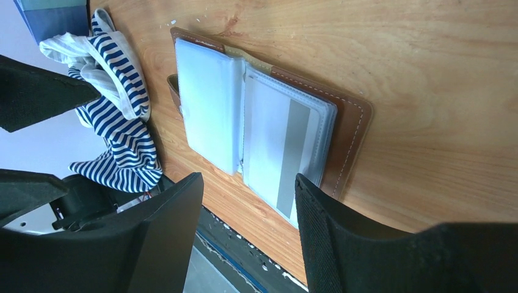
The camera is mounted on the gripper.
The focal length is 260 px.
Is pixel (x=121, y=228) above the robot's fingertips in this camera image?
no

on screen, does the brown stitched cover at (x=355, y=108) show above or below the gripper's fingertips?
above

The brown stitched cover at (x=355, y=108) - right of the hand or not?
yes

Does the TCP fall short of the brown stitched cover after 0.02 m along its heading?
no

